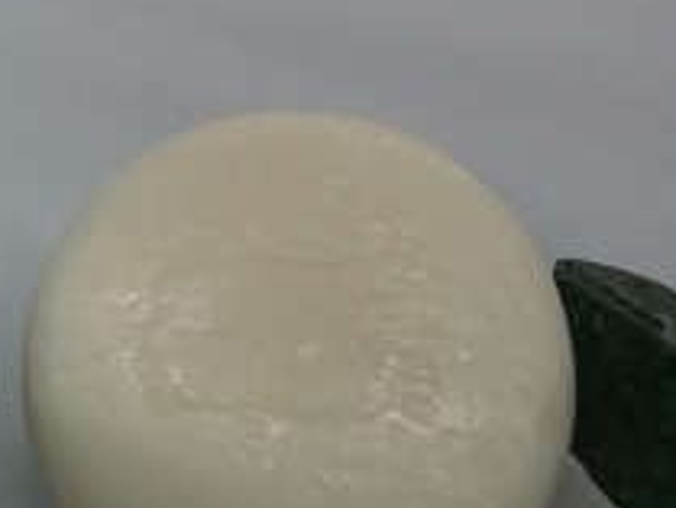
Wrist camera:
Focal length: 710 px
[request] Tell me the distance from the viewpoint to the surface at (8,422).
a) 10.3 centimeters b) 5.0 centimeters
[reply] a
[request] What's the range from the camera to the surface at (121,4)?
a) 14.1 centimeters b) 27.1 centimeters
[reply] a
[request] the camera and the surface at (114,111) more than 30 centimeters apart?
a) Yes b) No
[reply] b
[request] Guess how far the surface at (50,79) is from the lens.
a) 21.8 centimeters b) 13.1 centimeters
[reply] b
